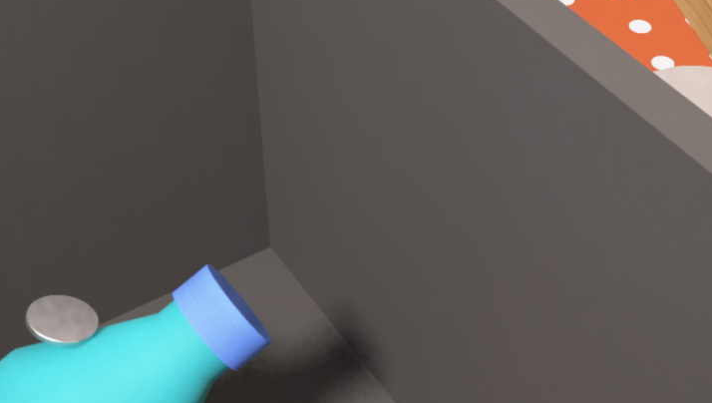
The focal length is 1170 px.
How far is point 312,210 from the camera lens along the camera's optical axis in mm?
464

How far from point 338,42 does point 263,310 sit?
15.9 centimetres

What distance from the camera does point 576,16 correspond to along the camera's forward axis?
0.944ft

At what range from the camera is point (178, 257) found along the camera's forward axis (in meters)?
0.499

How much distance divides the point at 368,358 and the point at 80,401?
0.175 metres

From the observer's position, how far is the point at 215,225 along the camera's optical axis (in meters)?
0.499

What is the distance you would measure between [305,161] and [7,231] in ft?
0.375

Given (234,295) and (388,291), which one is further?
(388,291)

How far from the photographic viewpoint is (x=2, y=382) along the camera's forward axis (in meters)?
0.325

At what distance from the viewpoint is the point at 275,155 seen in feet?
1.560

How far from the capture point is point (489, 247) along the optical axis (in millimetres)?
348

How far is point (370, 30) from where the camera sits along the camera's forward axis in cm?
35.9

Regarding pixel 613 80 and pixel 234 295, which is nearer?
pixel 613 80

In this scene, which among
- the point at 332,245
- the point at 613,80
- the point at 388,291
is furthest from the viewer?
the point at 332,245

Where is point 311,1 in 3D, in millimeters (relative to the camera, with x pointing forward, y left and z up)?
(388, 15, 66)

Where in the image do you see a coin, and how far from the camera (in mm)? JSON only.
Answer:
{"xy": [62, 320], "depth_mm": 335}

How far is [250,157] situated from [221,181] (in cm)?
1.6

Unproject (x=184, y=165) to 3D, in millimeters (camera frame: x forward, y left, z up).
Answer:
(467, 68, 15)
